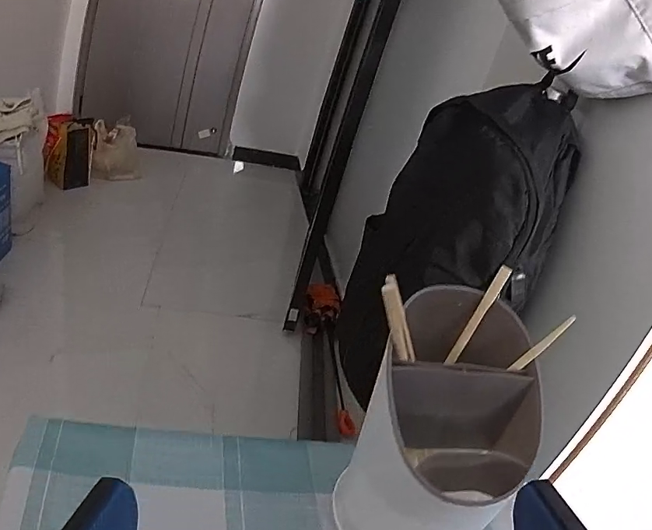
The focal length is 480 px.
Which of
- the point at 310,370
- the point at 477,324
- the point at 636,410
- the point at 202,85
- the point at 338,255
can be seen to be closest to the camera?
the point at 477,324

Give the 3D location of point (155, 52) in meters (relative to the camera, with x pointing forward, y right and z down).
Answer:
(2.091, -0.815, -1.076)

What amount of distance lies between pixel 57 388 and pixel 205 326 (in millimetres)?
405

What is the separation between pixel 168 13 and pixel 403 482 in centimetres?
236.4

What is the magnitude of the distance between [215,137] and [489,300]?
227.7 centimetres

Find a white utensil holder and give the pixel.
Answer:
(429, 447)

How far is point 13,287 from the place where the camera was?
1.06m

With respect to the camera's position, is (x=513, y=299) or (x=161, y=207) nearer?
(x=513, y=299)

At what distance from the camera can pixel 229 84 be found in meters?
2.23

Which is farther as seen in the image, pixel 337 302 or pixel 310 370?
pixel 337 302

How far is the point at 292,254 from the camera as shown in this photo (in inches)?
63.32

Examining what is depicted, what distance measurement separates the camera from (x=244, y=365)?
1.06 metres

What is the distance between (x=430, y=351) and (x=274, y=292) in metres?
1.09

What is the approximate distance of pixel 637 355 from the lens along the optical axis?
386 mm

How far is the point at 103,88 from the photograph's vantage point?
212.6 cm

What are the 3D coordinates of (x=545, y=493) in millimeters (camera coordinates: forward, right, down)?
(88, 49, 48)

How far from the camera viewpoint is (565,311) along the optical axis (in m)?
0.50

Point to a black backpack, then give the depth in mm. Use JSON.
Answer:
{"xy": [479, 213], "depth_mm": 472}

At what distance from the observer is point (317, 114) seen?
2361 mm
